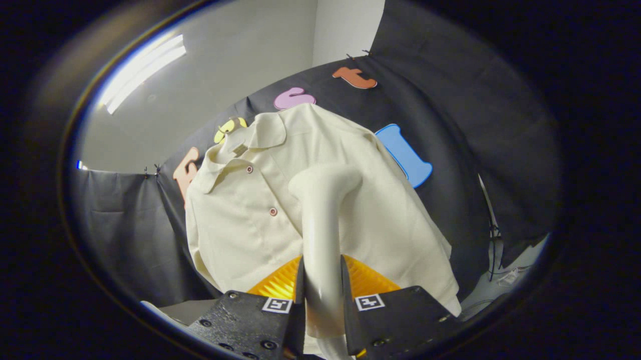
Pixel (315, 84) is at a depth of 73 cm.
The camera is separated from pixel (347, 205) by 24 cm.
The direct distance between pixel (267, 163) and pixel (347, 205) works out to 16 cm.
Between pixel (370, 236) and pixel (363, 74), the one that lies farther from the camera is pixel (363, 74).
Along the camera's viewing axis, pixel (217, 195) is 26 cm out.
The segment joining pixel (363, 74) and pixel (370, 236) has a length of 101 cm.
Pixel (374, 138) sits 27 cm from the camera.
